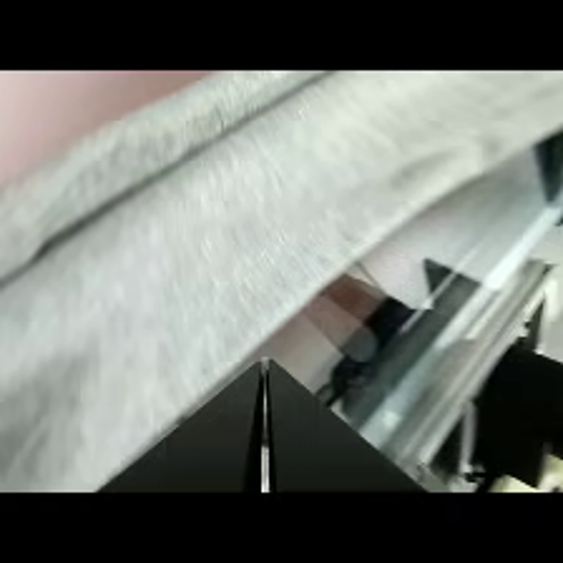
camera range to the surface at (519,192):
60.4 centimetres.
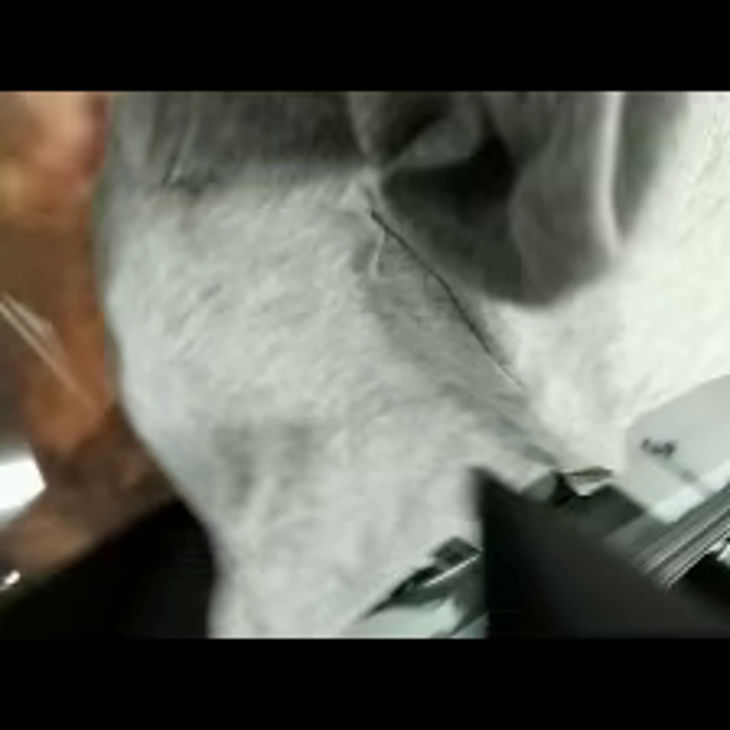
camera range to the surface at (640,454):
44.7 centimetres.
